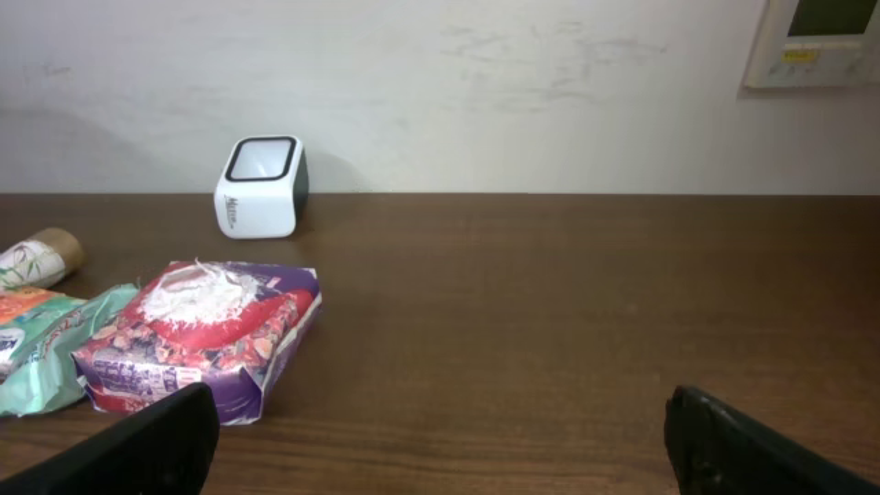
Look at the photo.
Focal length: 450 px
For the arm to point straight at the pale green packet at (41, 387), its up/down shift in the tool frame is 128 mm down.
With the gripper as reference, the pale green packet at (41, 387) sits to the left.
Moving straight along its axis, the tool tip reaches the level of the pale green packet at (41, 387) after 146 mm.
